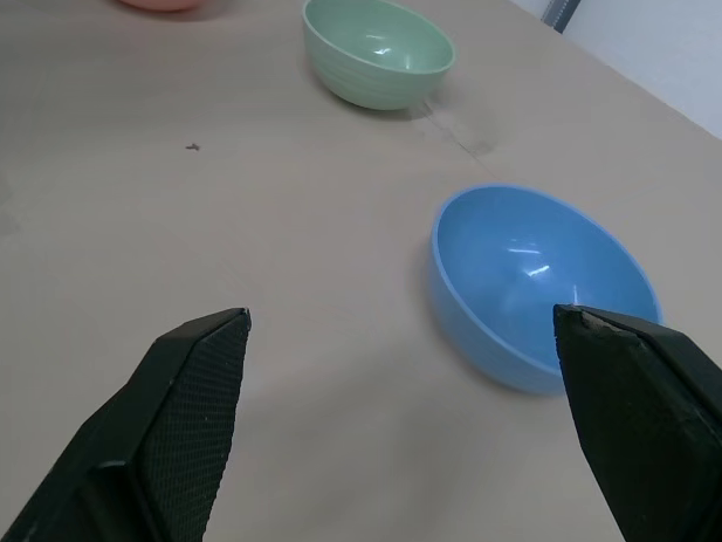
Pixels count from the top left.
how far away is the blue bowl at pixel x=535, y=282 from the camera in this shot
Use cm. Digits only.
29.2
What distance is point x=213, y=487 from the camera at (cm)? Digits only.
8.0
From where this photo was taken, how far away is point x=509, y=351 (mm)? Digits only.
199
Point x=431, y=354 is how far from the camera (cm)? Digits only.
24.7
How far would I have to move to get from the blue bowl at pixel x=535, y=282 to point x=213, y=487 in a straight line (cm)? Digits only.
25.4
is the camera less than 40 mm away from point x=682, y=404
No.
